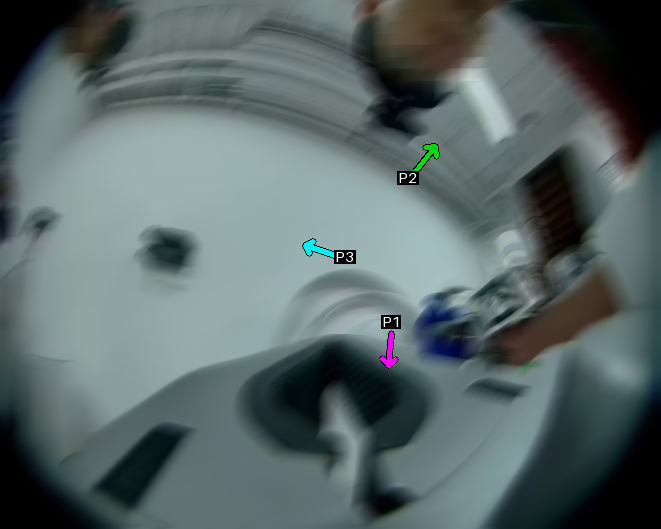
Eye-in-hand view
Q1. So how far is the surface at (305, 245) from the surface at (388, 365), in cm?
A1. around 72.6 cm

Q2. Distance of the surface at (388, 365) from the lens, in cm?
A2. around 5.1 cm

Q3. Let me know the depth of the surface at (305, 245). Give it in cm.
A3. around 75.2 cm

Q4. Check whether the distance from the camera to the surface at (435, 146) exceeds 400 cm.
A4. no

